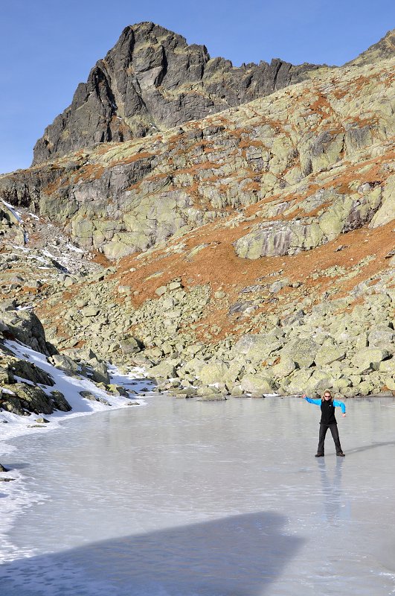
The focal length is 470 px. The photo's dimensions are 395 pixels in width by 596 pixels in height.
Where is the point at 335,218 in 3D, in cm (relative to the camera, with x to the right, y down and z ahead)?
(1775, -1022, 6053)

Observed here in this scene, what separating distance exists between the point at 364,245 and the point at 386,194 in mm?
8776

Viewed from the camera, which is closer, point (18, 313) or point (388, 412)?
point (388, 412)

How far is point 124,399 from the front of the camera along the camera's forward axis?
3136 cm

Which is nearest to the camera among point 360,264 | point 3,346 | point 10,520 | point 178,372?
point 10,520

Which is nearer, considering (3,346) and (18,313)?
(3,346)

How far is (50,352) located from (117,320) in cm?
2108

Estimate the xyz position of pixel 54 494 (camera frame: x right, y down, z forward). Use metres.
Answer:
(-2.98, 4.09, 9.78)

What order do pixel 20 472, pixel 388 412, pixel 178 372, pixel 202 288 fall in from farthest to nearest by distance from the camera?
pixel 202 288 → pixel 178 372 → pixel 388 412 → pixel 20 472

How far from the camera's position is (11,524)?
7805 mm

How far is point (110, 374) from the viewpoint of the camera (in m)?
43.6

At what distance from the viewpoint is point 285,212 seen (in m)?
66.7

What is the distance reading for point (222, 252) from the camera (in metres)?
65.3

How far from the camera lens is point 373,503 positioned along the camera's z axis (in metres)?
8.73

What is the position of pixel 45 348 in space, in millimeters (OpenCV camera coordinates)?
(-11872, 3909, 36531)

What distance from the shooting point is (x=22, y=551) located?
261 inches

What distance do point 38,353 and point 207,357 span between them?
57.0ft

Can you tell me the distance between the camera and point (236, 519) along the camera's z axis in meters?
8.07

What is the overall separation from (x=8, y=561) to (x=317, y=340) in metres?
31.8

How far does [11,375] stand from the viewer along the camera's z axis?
72.5 ft

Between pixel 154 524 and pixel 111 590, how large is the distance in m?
2.39

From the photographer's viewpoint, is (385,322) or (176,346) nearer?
(385,322)

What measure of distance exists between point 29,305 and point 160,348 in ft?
93.9
